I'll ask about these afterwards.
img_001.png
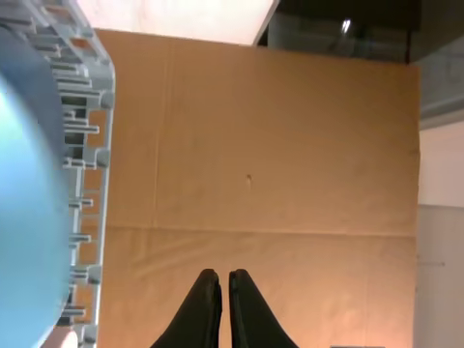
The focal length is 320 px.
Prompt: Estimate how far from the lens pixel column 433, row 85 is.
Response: 1138 mm

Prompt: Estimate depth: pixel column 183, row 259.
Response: 659 mm

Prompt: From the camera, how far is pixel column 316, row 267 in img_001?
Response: 694 mm

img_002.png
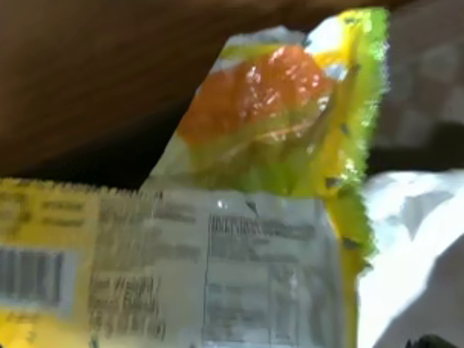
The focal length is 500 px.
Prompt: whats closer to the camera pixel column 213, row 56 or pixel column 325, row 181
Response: pixel column 325, row 181

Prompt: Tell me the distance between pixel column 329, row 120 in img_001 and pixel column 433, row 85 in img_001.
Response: 697 mm

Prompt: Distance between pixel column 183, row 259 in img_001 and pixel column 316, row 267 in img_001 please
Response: 290 mm

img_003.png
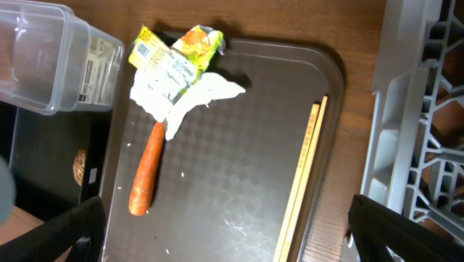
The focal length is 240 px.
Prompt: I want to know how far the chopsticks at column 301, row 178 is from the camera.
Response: 261 mm

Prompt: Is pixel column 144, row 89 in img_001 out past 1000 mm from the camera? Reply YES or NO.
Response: NO

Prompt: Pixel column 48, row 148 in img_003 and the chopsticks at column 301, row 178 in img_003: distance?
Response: 444 mm

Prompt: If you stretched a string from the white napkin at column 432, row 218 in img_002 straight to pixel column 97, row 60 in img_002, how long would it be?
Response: 120 mm

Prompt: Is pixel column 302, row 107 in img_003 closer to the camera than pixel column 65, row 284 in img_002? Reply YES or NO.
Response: NO

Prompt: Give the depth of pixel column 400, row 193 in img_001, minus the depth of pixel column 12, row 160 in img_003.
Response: 255 mm

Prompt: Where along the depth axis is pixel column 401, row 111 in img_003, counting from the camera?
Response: 174 mm

